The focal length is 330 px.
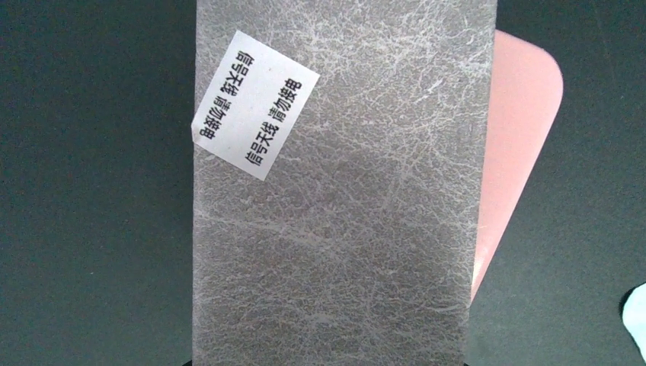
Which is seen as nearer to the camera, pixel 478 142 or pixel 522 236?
pixel 478 142

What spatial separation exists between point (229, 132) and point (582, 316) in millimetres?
165

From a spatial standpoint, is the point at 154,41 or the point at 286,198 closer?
the point at 286,198

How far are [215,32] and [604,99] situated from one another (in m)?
0.149

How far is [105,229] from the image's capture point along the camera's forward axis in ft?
0.473

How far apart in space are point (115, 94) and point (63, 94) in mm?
22

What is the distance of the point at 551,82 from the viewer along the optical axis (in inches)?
3.99

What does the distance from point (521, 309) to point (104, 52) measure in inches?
8.15

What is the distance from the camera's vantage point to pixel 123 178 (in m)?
0.141

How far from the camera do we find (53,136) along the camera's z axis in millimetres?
140

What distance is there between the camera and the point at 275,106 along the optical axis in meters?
0.072

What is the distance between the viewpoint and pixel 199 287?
0.254 ft

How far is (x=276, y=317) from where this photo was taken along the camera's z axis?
78mm

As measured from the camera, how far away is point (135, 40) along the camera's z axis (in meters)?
0.134

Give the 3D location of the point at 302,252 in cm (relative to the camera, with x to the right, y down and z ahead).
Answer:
(-0.5, 1.5, 7.6)

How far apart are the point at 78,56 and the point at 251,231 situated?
0.122 metres

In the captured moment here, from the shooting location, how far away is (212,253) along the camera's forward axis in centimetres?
7.6

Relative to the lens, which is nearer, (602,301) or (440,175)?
(440,175)

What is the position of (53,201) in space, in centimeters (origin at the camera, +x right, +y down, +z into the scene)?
(-11.9, 0.7, 14.3)

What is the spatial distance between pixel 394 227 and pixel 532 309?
0.110 metres

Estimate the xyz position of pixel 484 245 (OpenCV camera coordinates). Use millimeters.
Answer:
(51, 19, 106)
